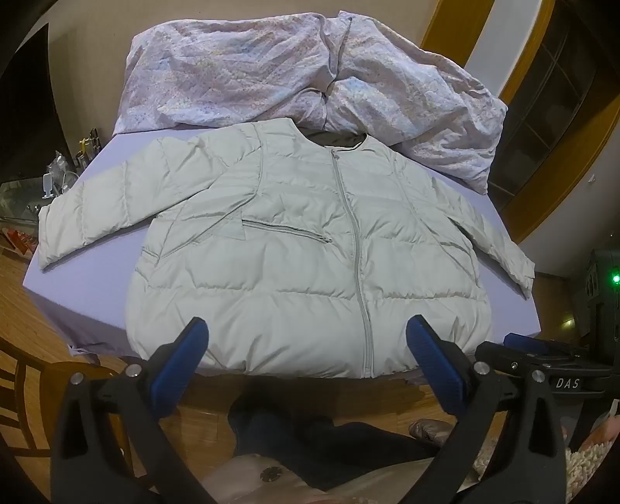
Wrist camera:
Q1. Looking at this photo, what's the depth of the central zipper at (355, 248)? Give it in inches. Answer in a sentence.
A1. In camera coordinates, the central zipper at (355, 248) has a depth of 13 in.

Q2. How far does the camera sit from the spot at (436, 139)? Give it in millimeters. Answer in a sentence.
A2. The range from the camera to the spot at (436, 139) is 556 mm.

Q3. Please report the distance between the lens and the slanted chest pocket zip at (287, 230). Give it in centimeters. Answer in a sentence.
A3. The slanted chest pocket zip at (287, 230) is at a depth of 32 cm.

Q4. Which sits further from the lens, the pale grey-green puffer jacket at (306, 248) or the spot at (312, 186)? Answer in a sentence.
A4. In terms of distance to the camera, between the spot at (312, 186) and the pale grey-green puffer jacket at (306, 248) the larger belongs to the spot at (312, 186).

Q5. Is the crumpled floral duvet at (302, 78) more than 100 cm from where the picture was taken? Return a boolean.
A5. False

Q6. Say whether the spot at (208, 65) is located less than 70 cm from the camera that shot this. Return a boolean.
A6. True

